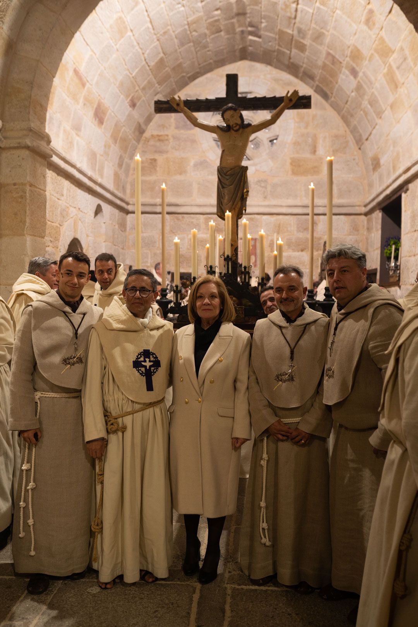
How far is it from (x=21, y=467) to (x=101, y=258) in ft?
6.45

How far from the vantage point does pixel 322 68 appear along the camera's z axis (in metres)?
9.12

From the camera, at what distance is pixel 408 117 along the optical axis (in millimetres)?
7434

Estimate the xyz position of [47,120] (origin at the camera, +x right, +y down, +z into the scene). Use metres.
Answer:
(-2.09, -2.51, 6.52)

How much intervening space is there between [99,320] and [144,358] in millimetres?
346

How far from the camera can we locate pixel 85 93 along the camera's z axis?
7.45 metres

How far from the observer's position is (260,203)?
10211 millimetres

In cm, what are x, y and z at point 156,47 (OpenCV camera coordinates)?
(-89, -449, 849)

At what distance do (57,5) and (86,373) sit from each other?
373cm

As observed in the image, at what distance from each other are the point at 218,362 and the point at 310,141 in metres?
8.44

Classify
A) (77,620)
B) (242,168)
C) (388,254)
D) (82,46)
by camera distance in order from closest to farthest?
(77,620)
(242,168)
(82,46)
(388,254)

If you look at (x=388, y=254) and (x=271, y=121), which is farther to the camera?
(x=388, y=254)

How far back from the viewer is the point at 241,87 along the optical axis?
10.2 metres

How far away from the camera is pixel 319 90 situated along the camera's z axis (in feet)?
32.3

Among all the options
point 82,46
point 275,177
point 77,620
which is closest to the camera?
point 77,620

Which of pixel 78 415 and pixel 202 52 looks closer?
pixel 78 415

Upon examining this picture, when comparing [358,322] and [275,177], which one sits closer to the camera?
[358,322]

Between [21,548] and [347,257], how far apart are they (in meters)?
2.35

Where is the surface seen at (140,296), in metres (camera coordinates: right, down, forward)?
(-0.39, -0.10, 2.86)

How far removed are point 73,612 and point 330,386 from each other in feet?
5.59

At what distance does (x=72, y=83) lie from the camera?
7.05 meters

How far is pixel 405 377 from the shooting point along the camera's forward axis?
1924mm

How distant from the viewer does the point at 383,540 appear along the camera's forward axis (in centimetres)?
196
